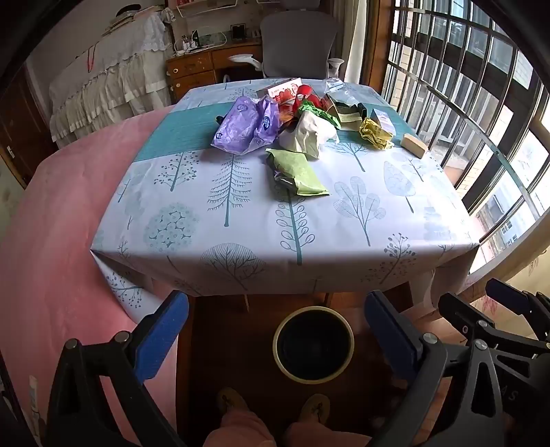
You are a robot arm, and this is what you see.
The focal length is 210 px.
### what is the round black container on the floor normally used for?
holding rubbish

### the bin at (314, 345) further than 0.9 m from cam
No.

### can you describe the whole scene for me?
a table with a tree-print cloth stands in a room, with a pile of colourful crumpled packets towards its far end. a round dark bin sits on the floor in front of it, and there's a barred window on the right. pink fabric covers something on the left, with a wooden drawer unit and a grey chair at the back.

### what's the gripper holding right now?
nothing, it's empty

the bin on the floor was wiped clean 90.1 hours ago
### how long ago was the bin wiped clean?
the bin was wiped clean 90.1 hours ago.

